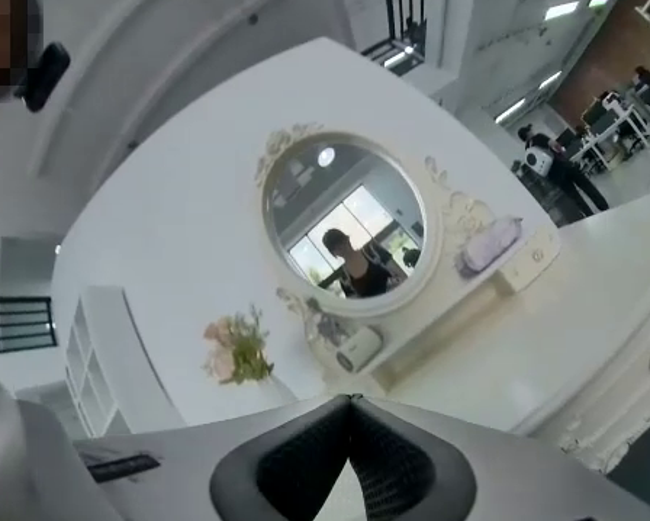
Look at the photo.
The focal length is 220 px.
Q: Which is the more distant of the spot at (209, 144) and the spot at (253, 238)?
A: spot at (209, 144)
Q: What is the distance between the camera and the spot at (182, 277) (centimeters)? Just the number.
A: 84.0
Q: How far does the camera sit from the spot at (418, 196) (centimeters)? Just the number.
A: 56.8
Q: Need to know if the spot at (366, 318) is further from the camera than the spot at (225, 370). (Y/N)
A: Y
Q: What's the depth of the spot at (430, 129) in this frame (centimeters)? Just the number.
A: 58.7
Q: How far would I have to move to get from the spot at (418, 196) to the spot at (253, 238) in a straight line (centimeters)? Just the number.
A: 53.0
Q: What's the length of the vector from the spot at (430, 129) to the spot at (182, 277) (centimeters)? Just the number.
A: 105.8
